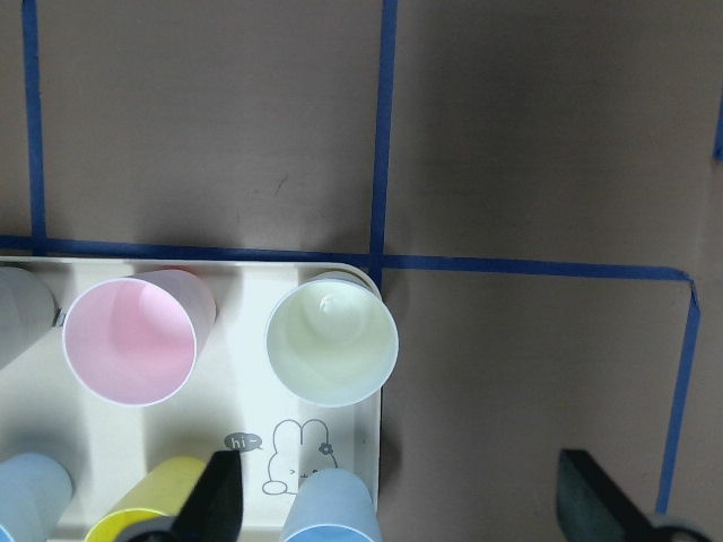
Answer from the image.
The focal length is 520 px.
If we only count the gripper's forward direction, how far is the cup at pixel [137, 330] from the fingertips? about 199 millimetres
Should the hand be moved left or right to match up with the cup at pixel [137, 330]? left
